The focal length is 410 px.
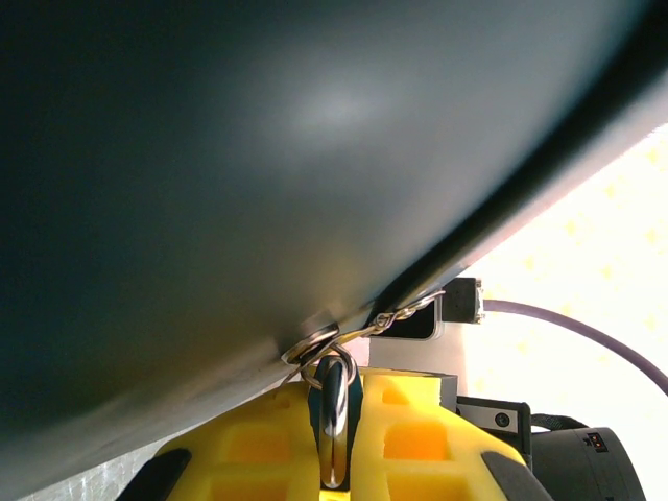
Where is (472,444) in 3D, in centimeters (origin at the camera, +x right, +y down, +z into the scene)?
(2.3, 3.0, 6.4)

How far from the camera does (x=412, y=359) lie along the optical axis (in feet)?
0.675

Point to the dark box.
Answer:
[261,157]

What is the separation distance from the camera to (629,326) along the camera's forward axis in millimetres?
648

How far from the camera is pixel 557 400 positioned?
644 millimetres

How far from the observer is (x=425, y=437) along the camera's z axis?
6.9cm

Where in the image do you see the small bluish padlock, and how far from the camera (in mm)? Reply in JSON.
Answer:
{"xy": [332, 412], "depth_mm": 70}

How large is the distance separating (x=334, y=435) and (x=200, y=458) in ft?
0.073

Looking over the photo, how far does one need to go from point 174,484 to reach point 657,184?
34.09 inches

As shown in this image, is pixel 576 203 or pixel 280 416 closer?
pixel 280 416

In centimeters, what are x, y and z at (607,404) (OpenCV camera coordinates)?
(43.3, 23.7, 63.0)

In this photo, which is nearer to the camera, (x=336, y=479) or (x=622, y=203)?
(x=336, y=479)

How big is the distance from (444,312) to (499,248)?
1.848 feet

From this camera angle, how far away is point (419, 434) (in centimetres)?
7.0

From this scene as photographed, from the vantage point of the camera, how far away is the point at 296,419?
0.240 feet

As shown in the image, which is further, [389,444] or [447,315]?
[447,315]

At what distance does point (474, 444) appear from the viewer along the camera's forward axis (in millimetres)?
64

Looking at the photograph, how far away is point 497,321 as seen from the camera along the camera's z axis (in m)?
0.685
